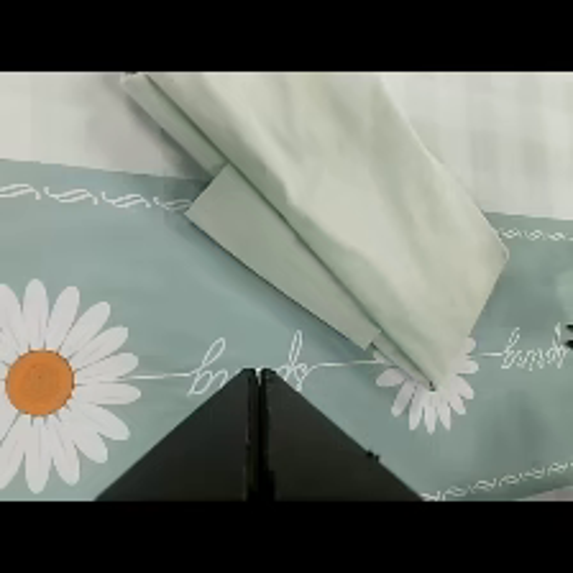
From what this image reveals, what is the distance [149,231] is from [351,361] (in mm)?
184

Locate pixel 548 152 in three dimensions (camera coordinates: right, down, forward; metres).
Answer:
(0.294, -0.151, 0.642)

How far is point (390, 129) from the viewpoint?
0.528 meters

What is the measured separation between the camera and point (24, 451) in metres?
0.347

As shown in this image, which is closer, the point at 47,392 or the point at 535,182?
the point at 47,392

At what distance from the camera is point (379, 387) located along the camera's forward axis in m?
0.485

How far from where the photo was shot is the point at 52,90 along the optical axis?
382 millimetres

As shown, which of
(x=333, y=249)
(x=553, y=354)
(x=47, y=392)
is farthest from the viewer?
(x=553, y=354)

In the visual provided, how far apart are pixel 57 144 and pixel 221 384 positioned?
0.610ft

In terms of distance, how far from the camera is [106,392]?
0.375 metres

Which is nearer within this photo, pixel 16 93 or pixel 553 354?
pixel 16 93

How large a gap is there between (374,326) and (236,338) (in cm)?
12.5

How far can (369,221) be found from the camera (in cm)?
50.3

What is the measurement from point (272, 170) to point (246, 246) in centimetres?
6.4

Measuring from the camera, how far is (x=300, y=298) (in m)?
0.458

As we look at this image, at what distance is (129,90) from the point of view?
0.405 meters

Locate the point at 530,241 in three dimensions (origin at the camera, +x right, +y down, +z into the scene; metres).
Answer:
(0.261, -0.054, 0.608)

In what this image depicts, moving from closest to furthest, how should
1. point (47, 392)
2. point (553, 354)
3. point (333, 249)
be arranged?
point (47, 392)
point (333, 249)
point (553, 354)

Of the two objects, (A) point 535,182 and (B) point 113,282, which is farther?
(A) point 535,182

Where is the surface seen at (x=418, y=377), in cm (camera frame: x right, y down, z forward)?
(12.4, 6.7, 50.6)

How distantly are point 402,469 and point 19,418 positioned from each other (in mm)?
292

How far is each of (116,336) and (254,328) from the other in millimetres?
99

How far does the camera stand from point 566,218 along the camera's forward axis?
64.4 cm
